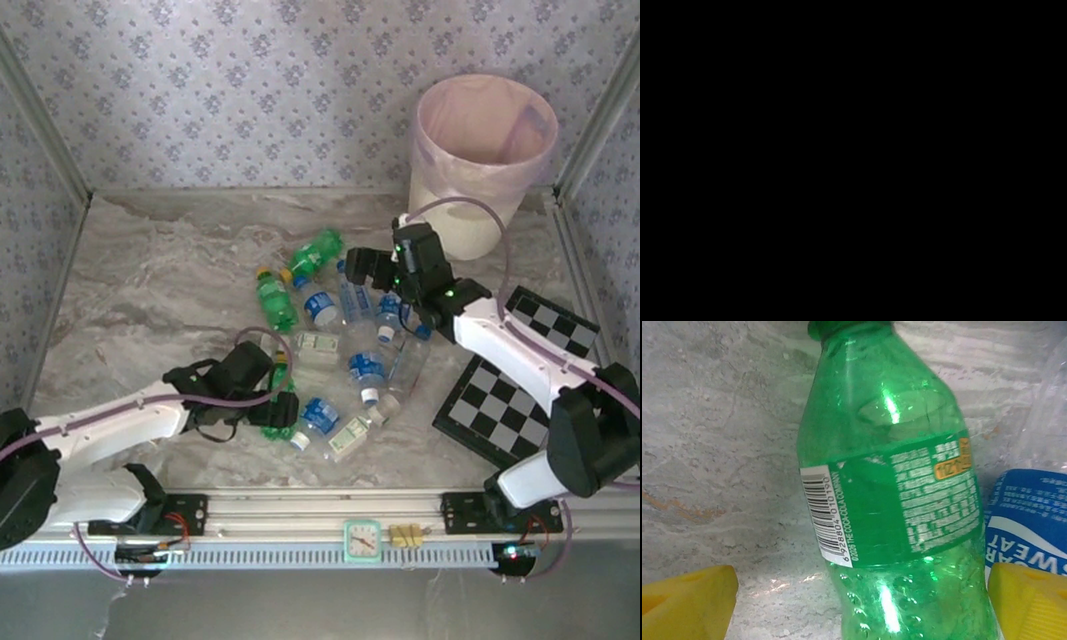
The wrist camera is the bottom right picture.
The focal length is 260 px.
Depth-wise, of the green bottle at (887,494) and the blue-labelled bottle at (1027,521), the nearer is the green bottle.
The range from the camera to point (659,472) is 10.4 centimetres.
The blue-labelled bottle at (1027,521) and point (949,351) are 8.8 centimetres apart.
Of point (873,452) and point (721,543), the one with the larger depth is point (721,543).
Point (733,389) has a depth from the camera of 10.8 centimetres.
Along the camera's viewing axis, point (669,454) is 10.4 centimetres out.
